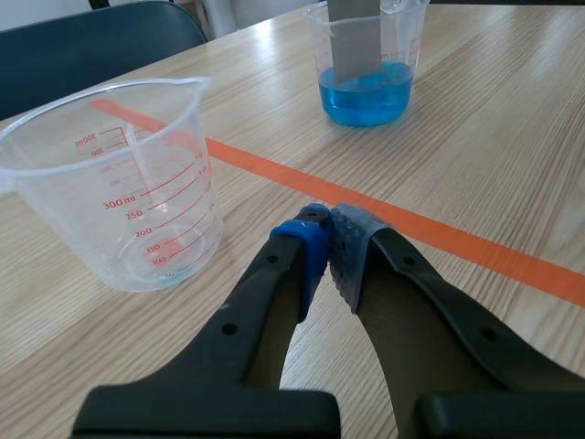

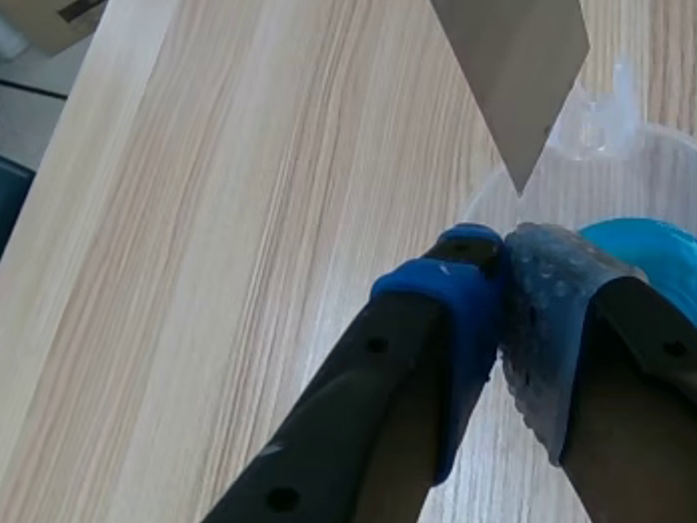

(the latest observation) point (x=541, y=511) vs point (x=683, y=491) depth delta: 21 centimeters.
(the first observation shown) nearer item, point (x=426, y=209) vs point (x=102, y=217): Point (x=102, y=217).
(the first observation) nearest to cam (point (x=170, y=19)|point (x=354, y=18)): Point (x=354, y=18).
